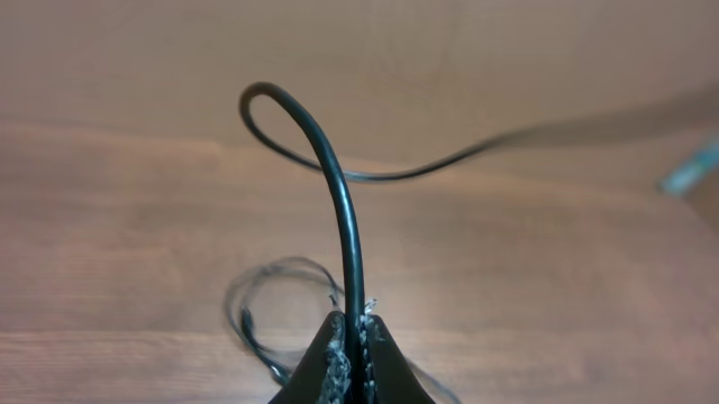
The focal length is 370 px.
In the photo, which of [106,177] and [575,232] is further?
[575,232]

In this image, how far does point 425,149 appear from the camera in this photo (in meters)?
0.76

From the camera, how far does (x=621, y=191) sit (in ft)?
2.88

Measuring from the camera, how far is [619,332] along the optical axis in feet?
1.92

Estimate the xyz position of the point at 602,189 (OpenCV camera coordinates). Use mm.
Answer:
(579, -32, 866)

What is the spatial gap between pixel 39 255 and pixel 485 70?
728 millimetres

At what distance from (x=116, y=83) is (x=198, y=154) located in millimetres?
167

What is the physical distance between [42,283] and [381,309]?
1.427ft

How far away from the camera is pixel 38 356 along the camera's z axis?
39.6cm

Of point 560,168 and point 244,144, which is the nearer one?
point 244,144

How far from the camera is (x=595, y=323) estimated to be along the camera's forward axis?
58.9cm

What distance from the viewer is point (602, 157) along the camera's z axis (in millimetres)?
822

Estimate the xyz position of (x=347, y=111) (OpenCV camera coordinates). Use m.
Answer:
(-0.024, -0.169, 0.679)

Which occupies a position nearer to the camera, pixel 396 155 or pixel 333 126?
pixel 333 126

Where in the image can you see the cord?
(337, 191)

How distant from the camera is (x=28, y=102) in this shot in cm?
60.6

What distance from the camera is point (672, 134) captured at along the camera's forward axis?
0.79m

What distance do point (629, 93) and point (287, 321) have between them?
757 millimetres
